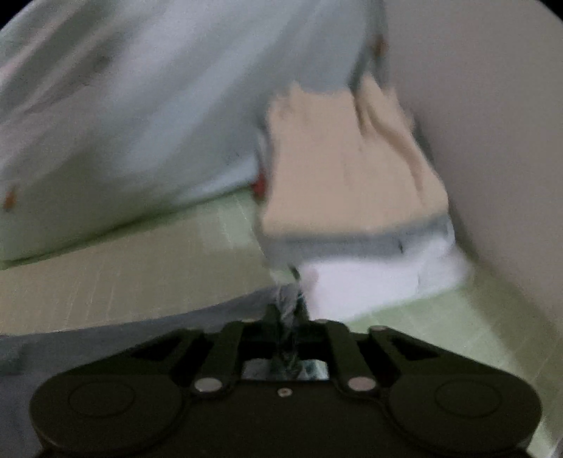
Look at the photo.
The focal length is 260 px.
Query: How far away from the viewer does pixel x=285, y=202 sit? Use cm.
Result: Its depth is about 25.7cm.
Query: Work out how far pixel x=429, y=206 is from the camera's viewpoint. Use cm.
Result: It's 24.3cm away.
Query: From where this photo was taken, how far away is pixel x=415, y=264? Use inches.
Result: About 9.9in.
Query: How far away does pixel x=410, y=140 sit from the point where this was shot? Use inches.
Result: I'd estimate 10.2in.
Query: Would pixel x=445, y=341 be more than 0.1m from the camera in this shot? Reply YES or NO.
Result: YES
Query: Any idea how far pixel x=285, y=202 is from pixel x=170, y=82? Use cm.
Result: It's about 26.4cm.
